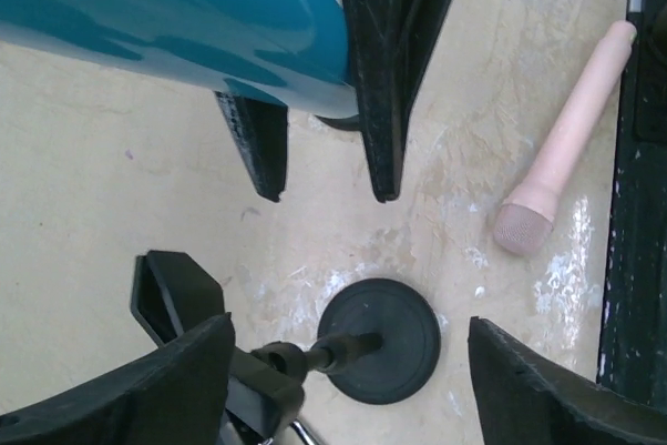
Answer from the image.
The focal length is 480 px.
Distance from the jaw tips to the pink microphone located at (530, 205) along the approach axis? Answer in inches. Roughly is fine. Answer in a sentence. The forward offset of the pink microphone located at (530, 205) from the gripper's fingertips along the approach axis is 8 in.
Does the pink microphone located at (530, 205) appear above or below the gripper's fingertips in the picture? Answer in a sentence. In the picture, the pink microphone located at (530, 205) is above the gripper's fingertips.
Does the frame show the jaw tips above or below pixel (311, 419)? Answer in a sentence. The jaw tips appear above pixel (311, 419) in the frame.
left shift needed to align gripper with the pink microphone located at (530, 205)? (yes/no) No
